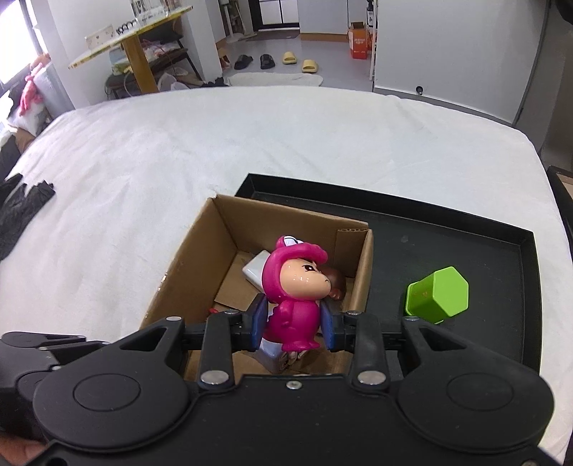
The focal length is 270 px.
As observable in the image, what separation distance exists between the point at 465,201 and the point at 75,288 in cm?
63.7

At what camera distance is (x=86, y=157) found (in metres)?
0.54

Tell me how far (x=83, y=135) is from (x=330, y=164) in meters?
0.82

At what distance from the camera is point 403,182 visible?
0.38 m

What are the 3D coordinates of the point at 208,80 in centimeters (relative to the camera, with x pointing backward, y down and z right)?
(-155.7, -109.5, -59.4)

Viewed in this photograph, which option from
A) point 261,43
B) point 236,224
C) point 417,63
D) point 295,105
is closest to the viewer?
point 236,224

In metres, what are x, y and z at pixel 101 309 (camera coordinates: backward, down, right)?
(-0.297, 0.103, -0.272)

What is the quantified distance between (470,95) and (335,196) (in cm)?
149.2

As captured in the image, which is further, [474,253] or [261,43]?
[261,43]

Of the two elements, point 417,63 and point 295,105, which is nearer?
point 295,105

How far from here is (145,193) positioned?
417 millimetres

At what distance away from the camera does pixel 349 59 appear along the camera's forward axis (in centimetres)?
175.8

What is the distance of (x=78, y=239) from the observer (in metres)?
0.38

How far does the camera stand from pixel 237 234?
28.8 centimetres

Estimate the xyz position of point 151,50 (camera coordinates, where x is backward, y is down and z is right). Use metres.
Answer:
(-1.152, -1.138, -0.864)

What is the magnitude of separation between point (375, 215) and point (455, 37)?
1.40m

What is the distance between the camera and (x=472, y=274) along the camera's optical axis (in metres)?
0.28

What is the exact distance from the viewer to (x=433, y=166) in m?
0.39

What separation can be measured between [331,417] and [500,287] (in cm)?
33.7

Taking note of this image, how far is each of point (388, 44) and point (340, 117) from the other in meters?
1.15

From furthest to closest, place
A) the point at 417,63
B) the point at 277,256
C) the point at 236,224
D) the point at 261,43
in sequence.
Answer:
the point at 261,43 > the point at 417,63 > the point at 236,224 > the point at 277,256

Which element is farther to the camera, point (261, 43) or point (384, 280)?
point (261, 43)

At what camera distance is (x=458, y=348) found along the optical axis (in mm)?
67
